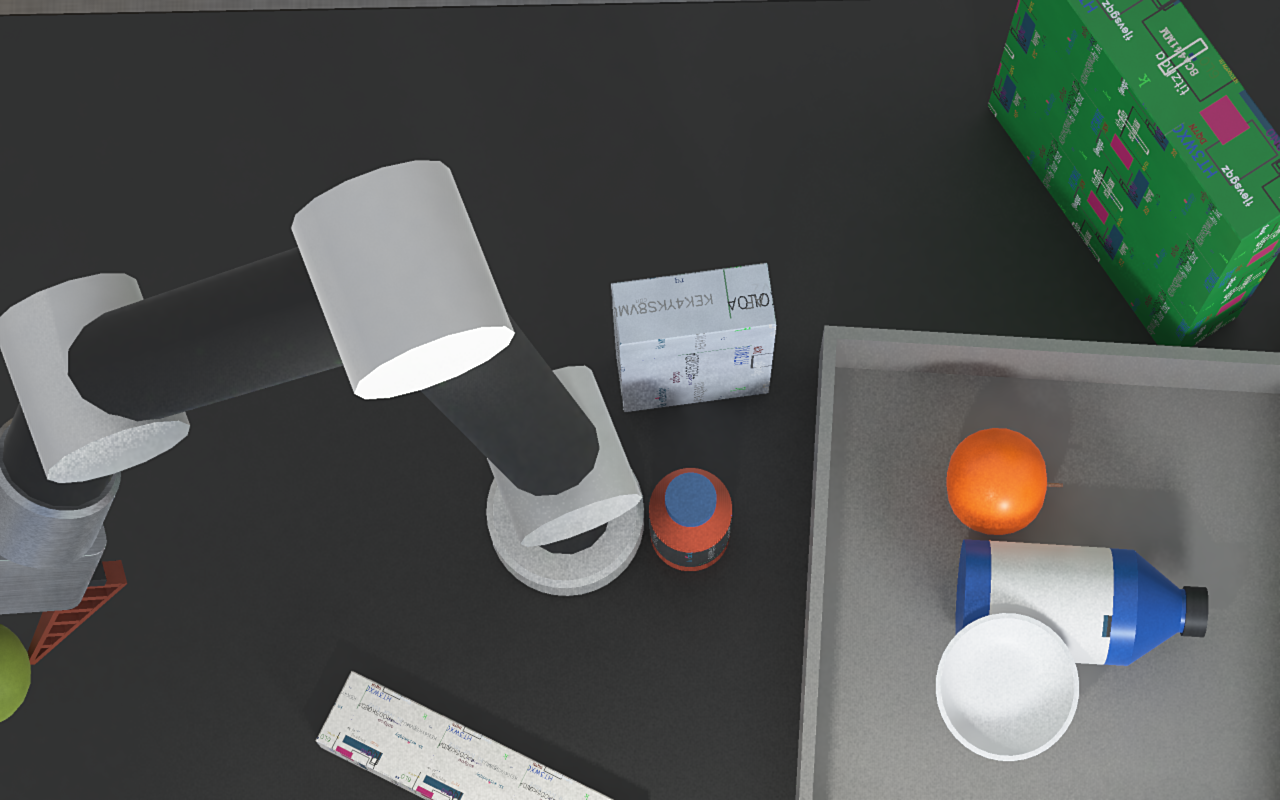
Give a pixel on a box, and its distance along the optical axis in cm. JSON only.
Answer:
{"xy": [694, 336], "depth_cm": 193.0}

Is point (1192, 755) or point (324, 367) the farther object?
point (1192, 755)

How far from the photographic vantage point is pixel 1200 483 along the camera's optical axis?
2.08 m

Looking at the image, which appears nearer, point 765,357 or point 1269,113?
point 765,357

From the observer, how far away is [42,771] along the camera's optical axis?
204.8 centimetres

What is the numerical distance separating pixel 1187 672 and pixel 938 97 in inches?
15.46

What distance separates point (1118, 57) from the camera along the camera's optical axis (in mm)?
1854

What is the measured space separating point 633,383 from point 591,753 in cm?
22.6

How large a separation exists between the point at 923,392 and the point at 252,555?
0.42m

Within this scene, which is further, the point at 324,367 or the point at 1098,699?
the point at 1098,699

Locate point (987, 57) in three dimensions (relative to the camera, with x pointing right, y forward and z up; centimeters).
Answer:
(22.0, 214.4, 21.6)

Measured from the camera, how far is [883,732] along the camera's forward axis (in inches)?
80.50

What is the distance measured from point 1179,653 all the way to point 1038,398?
0.18 metres

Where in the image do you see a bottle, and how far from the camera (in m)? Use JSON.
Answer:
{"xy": [690, 519], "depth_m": 1.971}

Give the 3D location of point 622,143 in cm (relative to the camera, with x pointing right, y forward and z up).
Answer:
(-1.1, 213.3, 16.1)

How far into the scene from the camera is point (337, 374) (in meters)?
2.10

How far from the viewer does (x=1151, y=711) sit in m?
2.05

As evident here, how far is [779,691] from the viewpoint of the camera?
6.740ft

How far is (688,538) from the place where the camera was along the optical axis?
1.99m
